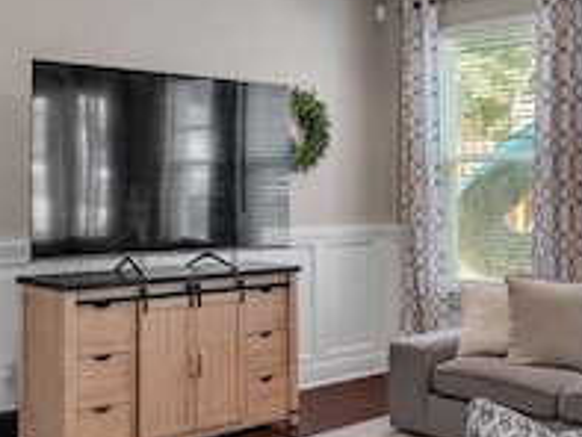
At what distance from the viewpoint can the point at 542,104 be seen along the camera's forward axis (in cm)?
545

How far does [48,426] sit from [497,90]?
11.7ft

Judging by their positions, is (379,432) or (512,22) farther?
(512,22)

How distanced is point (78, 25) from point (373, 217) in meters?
2.70

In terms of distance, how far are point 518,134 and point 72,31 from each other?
9.43 feet

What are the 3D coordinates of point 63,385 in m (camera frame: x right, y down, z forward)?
(-1.06, 0.77, 4.01)

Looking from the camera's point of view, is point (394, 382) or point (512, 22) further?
point (512, 22)

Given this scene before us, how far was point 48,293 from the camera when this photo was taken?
4155 mm

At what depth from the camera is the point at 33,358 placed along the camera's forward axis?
4257 mm

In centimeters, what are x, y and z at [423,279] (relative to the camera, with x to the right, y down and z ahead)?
(89, 42, 616)

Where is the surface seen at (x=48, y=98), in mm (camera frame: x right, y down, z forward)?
(-1183, -579, 4248)

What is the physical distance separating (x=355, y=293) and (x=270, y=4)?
2.08 metres

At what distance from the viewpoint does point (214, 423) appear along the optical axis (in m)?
4.61

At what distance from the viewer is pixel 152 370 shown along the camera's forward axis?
14.2 feet

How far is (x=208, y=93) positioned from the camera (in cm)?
497

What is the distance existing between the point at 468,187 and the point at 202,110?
81.9 inches

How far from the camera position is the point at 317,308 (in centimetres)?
607

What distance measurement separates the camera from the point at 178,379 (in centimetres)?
444

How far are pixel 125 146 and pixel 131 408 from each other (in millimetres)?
1348

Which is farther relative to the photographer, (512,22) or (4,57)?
(512,22)

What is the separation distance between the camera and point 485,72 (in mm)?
6011
